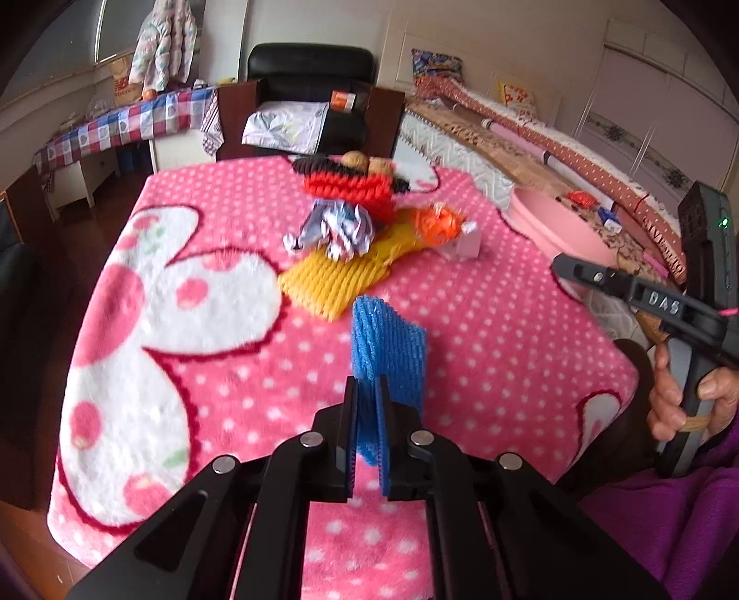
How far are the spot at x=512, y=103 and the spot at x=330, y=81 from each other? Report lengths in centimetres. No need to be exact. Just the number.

141

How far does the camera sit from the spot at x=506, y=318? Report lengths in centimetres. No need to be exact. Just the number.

24

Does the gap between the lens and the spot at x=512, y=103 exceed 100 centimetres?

yes

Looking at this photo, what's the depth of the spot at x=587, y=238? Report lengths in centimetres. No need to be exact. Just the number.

41

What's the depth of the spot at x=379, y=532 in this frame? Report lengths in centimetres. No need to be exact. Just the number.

11

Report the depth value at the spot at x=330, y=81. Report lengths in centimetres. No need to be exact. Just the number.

129

